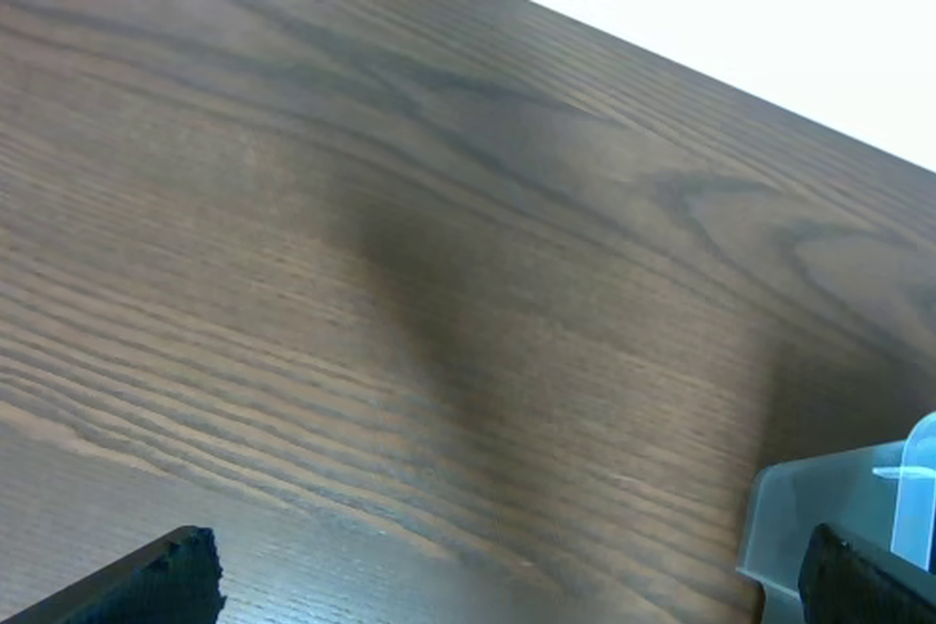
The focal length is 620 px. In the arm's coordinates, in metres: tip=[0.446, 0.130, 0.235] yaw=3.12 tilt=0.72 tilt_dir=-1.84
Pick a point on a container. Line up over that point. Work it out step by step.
Container: at (865, 488)
Spot straight below the gripper: (398, 511)
Error right in the image ≈ 0.195 m
Error up in the image ≈ 0.013 m
Image right, in the arm's axes = (cos(yaw), sin(yaw)) = (cos(3.12), sin(3.12)) = (-1.000, 0.022)
Image up, in the arm's axes = (-sin(yaw), cos(yaw)) = (-0.022, -1.000)
Move = error right * image right + error up * image up = 0.195 * (-1.000, 0.022) + 0.013 * (-0.022, -1.000) = (-0.195, -0.009) m
Target = tip + move = (0.446, 0.130) + (-0.195, -0.009) = (0.251, 0.121) m
Distance to move = sqrt((-0.195)^2 + (-0.009)^2) = 0.195 m
Lined up before moving (within 0.02 m)? 0.195 >= 0.02, so no
